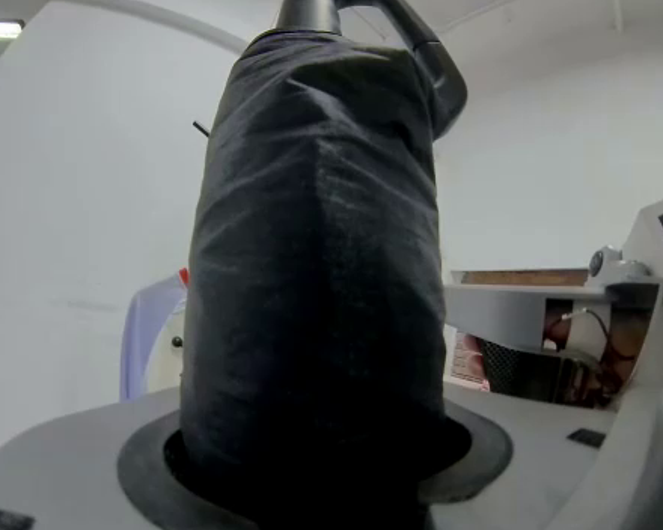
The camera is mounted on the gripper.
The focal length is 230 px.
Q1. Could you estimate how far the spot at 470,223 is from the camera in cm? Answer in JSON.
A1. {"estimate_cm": 149.1}

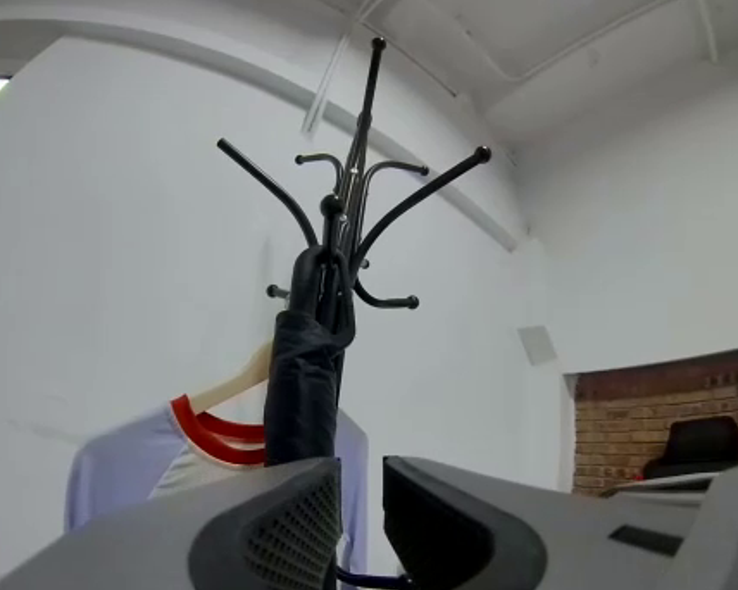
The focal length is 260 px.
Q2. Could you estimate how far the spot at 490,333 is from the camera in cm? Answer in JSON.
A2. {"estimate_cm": 113.3}

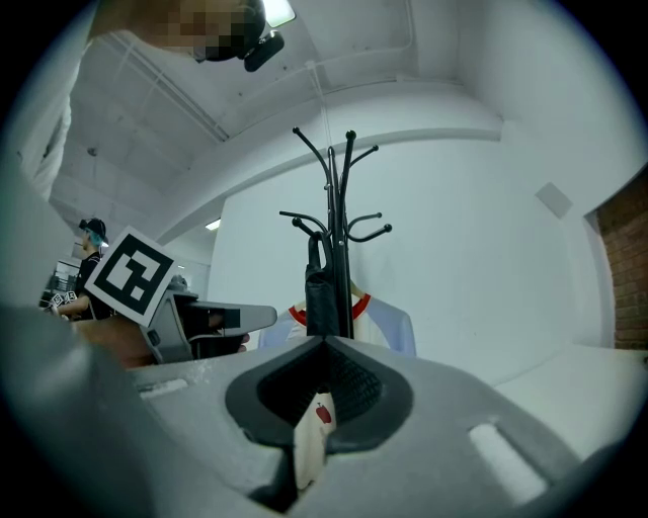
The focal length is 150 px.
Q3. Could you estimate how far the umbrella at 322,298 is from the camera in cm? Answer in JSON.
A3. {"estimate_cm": 30.4}

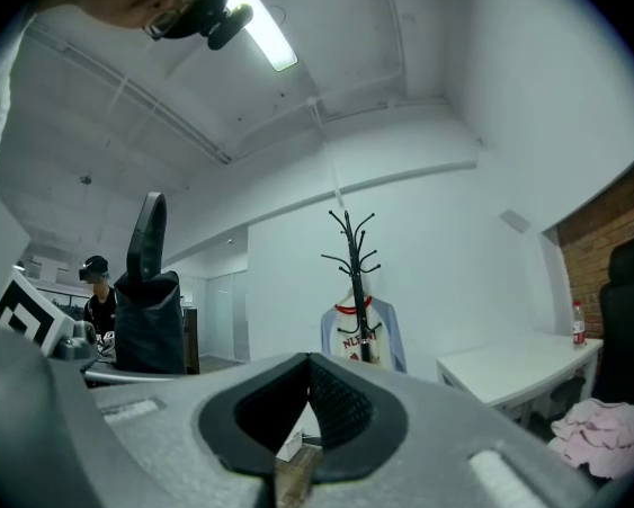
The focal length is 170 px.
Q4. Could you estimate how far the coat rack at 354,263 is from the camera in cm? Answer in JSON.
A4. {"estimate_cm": 101.4}

